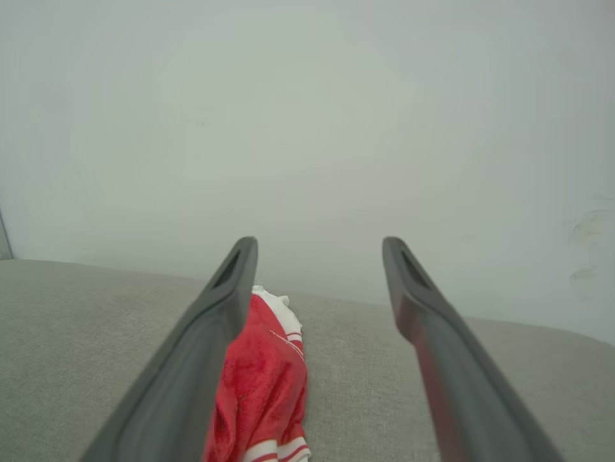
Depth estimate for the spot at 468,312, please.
62.4 centimetres
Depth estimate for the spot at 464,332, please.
7.0 centimetres
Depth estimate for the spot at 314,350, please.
35.7 centimetres
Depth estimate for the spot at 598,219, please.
52.7 centimetres
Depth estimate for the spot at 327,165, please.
60.3 centimetres
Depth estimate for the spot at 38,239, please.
82.3 centimetres
